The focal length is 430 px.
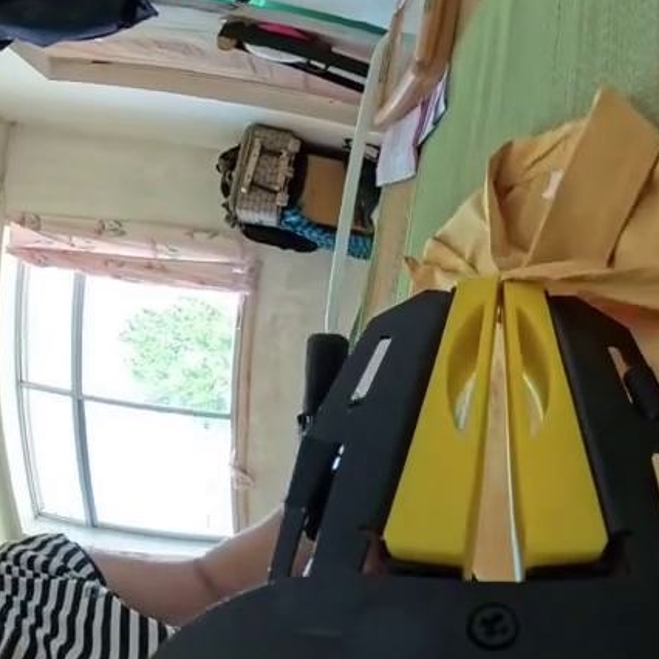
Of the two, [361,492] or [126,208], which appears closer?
[361,492]

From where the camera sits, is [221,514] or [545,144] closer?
[545,144]

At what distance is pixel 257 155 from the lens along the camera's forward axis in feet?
7.220

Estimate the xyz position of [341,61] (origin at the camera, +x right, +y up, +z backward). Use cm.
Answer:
(-1.6, 74.8, -111.2)

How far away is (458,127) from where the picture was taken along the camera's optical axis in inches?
21.81

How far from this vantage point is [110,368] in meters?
3.331

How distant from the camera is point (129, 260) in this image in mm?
2995

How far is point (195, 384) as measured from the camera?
3.379 m

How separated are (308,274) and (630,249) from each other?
2918 mm

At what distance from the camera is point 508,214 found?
1.230 feet

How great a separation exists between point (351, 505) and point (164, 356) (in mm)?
3492

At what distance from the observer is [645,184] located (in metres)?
0.195

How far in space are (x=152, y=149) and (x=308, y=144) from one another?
126.3 cm

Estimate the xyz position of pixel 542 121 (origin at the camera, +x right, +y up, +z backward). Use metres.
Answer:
(0.180, 0.189, -0.327)

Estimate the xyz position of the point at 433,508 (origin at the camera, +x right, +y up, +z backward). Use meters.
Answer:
(0.015, -0.029, -0.066)

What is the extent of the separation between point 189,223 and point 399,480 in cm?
315.9

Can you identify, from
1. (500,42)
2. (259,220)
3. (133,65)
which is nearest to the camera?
(500,42)

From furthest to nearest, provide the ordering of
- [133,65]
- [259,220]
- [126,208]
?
[126,208]
[259,220]
[133,65]

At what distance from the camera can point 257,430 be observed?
3.339 m

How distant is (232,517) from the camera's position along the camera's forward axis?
3.520 meters

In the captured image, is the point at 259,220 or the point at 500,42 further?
the point at 259,220

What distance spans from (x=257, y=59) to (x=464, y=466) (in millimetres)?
1816
